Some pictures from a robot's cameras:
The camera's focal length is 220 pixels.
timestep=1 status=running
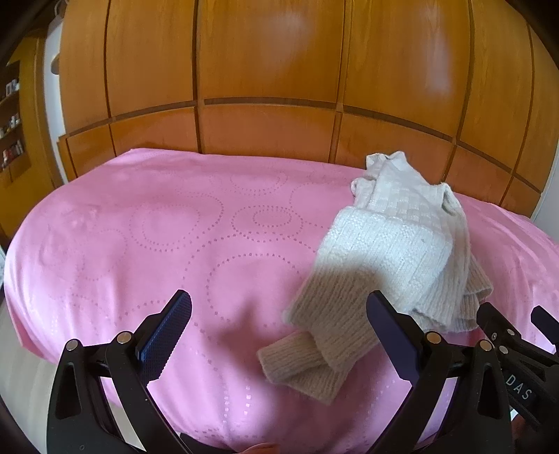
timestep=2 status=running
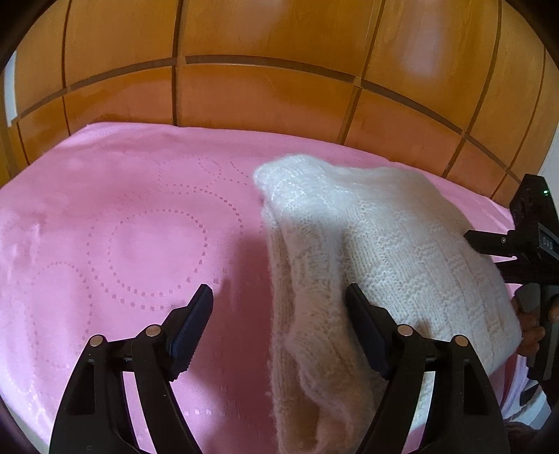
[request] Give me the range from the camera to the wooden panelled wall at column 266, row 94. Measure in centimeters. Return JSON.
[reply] {"value_cm": 38.0}
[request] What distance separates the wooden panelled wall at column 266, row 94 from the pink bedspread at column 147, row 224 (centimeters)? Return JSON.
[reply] {"value_cm": 35.4}
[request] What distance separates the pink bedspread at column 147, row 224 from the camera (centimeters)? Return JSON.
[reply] {"value_cm": 18.8}
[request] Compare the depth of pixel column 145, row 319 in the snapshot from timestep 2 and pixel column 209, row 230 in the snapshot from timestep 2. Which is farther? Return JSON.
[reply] {"value": "pixel column 209, row 230 in the snapshot from timestep 2"}
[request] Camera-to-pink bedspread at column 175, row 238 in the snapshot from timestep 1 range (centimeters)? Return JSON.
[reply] {"value_cm": 28.0}
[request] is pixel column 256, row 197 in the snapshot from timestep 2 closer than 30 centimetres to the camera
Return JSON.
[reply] {"value": true}
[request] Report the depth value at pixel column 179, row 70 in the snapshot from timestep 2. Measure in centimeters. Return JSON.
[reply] {"value_cm": 32.1}
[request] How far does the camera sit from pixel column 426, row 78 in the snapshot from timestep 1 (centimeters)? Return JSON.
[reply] {"value_cm": 34.8}
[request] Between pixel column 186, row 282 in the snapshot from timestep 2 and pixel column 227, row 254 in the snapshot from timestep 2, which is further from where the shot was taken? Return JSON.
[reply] {"value": "pixel column 227, row 254 in the snapshot from timestep 2"}
